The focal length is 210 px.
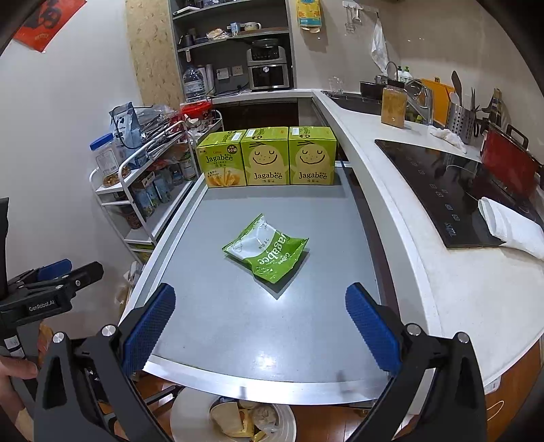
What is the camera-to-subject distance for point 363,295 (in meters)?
0.092

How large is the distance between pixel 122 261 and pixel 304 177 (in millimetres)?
785

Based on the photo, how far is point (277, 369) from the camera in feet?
0.671

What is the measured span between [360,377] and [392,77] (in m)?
1.504

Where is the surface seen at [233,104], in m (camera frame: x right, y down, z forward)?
(-0.194, -0.859, 1.250)

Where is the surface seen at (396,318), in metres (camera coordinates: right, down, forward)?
(0.060, 0.039, 0.073)

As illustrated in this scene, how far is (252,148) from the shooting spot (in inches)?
16.76

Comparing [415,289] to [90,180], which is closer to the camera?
[415,289]

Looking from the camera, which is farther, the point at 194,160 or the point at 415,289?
the point at 194,160

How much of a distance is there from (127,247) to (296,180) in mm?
748

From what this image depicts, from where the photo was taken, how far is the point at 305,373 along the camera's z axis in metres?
0.196

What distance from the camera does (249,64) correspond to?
39.73 inches

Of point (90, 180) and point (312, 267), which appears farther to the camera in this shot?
point (90, 180)

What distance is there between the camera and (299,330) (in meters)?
0.239

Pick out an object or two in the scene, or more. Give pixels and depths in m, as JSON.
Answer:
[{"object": "grey table", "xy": [238, 326], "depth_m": 0.251}, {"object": "crumpled Jagabee snack bag", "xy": [267, 250], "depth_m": 0.328}, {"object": "white counter", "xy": [391, 190], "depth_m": 0.231}]

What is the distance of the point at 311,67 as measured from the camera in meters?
0.992

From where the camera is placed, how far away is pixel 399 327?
0.066 metres
